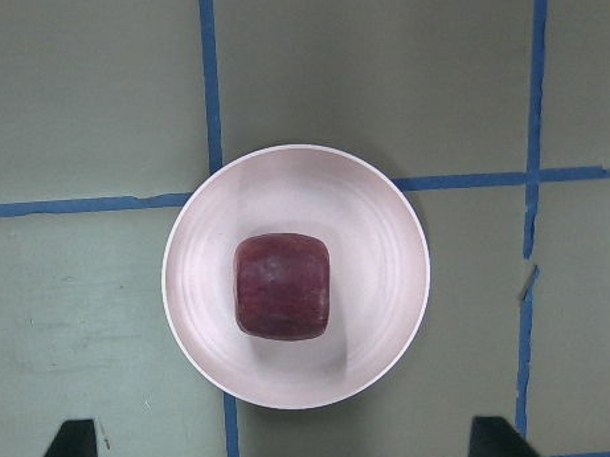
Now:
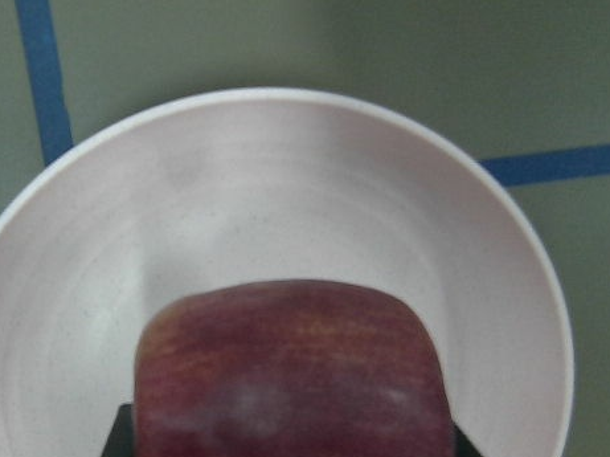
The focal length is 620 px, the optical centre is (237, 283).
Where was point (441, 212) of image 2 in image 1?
[373, 197]
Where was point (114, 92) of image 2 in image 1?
[240, 140]
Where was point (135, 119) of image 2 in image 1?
[253, 153]
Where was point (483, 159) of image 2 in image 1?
[395, 177]
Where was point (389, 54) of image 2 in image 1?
[355, 131]
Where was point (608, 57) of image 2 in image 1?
[449, 136]
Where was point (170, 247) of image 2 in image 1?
[258, 206]
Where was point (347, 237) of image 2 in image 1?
[334, 207]
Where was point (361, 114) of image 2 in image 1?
[340, 156]
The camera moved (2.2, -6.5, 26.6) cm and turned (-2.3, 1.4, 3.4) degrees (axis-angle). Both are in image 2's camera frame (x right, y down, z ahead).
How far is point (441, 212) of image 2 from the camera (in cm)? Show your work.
In image 1: (373, 197)
Lens distortion: small
Corrected for the turn = (373, 197) rotated by (2.3, -1.4, -3.4) degrees = (352, 164)
Shift in x = 352 - 441 = -89 px
Pixels from centre = 352 - 237 = 115 px
Depth = (focal length · move right - pixels from centre · move ahead) / shift = (620 · 2.2 - 115 · 26.6) / (-89) = (1364 - 3059) / (-89) = -1695 / (-89) = 19.0 cm
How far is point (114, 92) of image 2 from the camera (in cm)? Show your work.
In image 1: (240, 140)
Lens distortion: small
Corrected for the turn = (240, 140) rotated by (2.3, -1.4, -3.4) degrees = (215, 114)
Shift in x = 215 - 114 = 101 px
Pixels from centre = 215 - 237 = -22 px
Depth = (focal length · move right - pixels from centre · move ahead) / shift = (620 · 2.2 - (-22) · 26.6) / 101 = (1364 - (-585.2)) / 101 = 1949.2 / 101 = 19.3 cm
